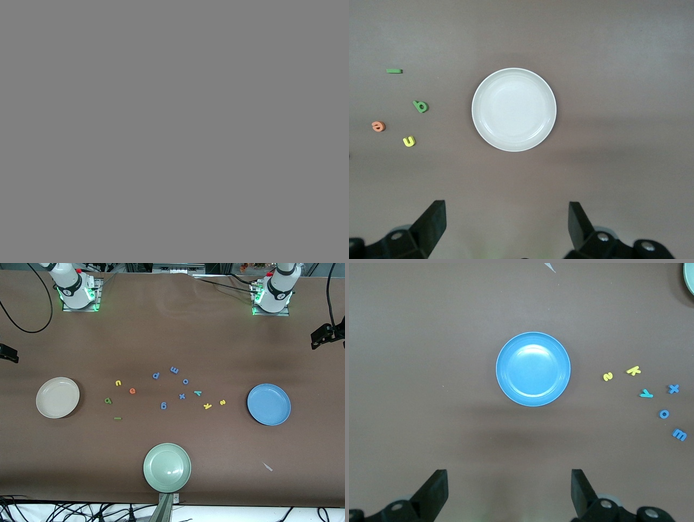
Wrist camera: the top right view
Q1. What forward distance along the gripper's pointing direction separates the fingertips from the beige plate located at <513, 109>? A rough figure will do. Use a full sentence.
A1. The axial distance from the jaws to the beige plate located at <513, 109> is 35 cm.

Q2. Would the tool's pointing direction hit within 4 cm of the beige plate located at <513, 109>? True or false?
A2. false

